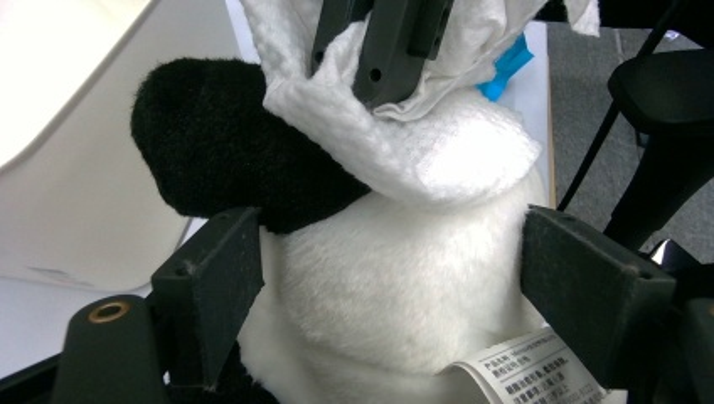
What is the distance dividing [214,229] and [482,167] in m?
0.071

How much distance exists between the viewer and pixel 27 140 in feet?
0.487

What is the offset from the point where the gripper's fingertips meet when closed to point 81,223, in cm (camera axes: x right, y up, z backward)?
(-15.4, -0.5, -7.7)

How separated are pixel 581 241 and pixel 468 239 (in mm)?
33

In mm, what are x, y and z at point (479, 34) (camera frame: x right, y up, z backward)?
(29, 39, -85)

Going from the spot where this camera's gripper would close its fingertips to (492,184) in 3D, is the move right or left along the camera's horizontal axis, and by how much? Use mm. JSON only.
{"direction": "right", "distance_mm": 27}

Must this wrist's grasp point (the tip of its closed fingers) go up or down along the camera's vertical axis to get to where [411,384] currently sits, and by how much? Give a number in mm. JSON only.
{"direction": "down", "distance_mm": 46}

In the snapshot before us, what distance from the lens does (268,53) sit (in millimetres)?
87

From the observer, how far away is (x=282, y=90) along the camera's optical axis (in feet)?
0.274

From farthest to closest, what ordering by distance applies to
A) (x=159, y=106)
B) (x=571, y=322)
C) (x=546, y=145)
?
(x=546, y=145), (x=159, y=106), (x=571, y=322)

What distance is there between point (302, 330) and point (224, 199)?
0.151ft

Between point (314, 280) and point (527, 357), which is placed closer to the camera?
point (527, 357)

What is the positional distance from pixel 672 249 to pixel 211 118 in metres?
0.596

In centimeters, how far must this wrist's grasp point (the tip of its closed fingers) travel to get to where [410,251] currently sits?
1.3

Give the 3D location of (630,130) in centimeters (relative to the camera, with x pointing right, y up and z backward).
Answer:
(91.7, 23.7, -120.4)

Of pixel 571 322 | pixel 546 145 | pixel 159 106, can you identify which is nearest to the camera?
pixel 571 322

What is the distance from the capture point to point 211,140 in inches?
3.97

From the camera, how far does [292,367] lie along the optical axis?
0.120 metres

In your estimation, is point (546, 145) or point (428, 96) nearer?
point (428, 96)

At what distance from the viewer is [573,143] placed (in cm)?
118.1

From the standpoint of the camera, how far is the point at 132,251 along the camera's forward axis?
232 mm

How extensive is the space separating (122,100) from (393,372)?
0.195 meters

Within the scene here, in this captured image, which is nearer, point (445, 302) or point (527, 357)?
point (527, 357)

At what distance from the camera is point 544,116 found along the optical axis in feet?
1.131

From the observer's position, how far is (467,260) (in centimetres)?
10.4

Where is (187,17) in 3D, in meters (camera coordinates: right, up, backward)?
(-0.113, 0.124, -0.244)

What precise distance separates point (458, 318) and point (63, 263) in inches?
8.51
